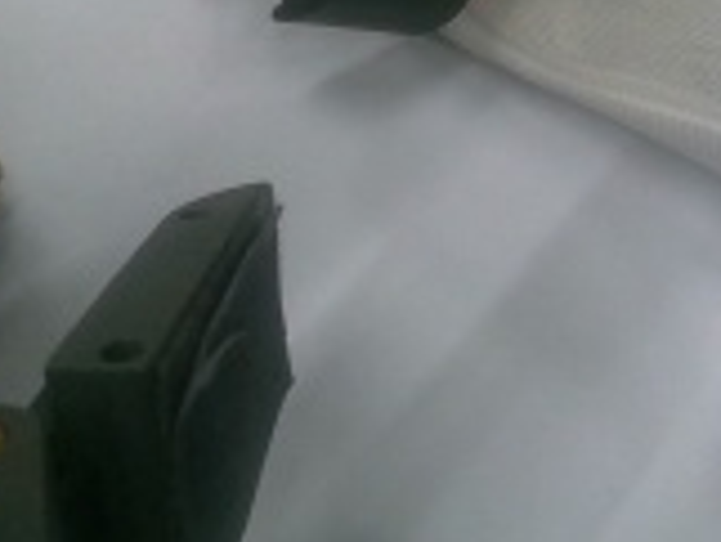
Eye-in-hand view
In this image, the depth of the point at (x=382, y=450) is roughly 4.8 inches.
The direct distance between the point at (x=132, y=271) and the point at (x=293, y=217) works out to 2.3 inches.
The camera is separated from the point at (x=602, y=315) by 5.1 inches.
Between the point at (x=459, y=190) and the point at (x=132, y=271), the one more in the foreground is the point at (x=132, y=271).
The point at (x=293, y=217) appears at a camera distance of 5.2 inches.
